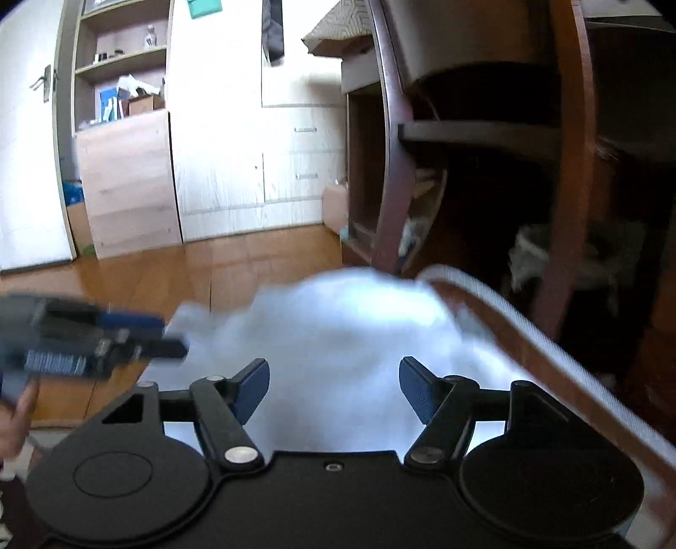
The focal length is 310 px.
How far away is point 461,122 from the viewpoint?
0.328 m

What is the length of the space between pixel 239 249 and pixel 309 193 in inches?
16.96

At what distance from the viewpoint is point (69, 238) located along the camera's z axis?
1.105m

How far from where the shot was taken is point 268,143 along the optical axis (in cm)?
121.3

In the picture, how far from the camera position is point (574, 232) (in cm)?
20.1

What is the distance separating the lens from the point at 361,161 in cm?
91.4

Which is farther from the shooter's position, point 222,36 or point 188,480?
point 222,36

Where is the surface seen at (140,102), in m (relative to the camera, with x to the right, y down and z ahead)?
(-0.849, -0.815, 1.006)

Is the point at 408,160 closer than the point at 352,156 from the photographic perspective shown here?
Yes

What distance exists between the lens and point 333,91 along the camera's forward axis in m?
1.189

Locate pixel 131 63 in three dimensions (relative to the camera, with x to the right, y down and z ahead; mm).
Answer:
(-903, -1001, 898)

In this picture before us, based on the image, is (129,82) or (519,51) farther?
(129,82)

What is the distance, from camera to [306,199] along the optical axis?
138.5 cm

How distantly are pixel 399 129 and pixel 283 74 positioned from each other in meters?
0.962

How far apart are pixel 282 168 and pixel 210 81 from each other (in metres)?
0.512

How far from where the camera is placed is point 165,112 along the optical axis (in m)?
0.999

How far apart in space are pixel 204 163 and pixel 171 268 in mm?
472
